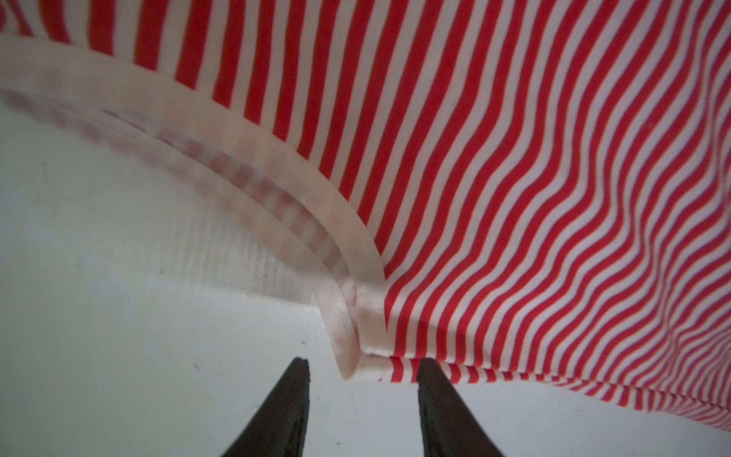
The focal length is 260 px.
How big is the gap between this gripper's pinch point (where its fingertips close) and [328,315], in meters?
0.029

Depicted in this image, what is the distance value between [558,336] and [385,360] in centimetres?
10.1

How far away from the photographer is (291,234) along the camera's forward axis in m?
0.103

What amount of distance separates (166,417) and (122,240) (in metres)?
0.098

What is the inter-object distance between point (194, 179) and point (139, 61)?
0.122 feet

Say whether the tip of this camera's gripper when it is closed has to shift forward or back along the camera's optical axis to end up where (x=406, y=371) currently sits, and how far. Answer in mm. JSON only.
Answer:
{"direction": "forward", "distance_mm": 30}

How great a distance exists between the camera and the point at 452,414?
2.62 inches

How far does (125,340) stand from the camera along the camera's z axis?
4.78 inches

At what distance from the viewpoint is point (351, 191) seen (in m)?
0.105

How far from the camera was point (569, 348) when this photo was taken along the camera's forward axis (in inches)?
5.73

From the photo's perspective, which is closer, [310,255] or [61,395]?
[310,255]

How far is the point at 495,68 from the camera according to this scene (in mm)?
96

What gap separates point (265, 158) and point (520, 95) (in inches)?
3.94

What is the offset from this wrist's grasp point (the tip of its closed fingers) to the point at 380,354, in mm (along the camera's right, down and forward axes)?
(8, 4, 25)

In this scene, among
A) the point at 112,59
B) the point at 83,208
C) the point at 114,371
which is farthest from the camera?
the point at 114,371

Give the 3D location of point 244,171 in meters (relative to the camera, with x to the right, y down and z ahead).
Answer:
(-0.046, -0.020, 0.097)

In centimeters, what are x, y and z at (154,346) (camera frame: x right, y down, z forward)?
(-10.2, 5.4, 12.4)

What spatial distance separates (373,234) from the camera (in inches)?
4.40

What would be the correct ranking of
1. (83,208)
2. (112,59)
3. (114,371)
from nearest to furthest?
1. (112,59)
2. (83,208)
3. (114,371)

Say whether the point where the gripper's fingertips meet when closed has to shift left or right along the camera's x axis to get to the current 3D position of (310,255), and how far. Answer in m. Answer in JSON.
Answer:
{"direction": "left", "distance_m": 0.022}

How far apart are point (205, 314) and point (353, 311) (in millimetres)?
71

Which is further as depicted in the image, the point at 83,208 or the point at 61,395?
the point at 61,395

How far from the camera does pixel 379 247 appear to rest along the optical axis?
0.114 meters

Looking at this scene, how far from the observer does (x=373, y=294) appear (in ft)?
0.372

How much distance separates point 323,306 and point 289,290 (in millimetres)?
19

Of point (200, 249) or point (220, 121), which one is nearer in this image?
point (220, 121)

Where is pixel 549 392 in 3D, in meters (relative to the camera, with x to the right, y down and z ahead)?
(0.114, 0.095, 0.157)
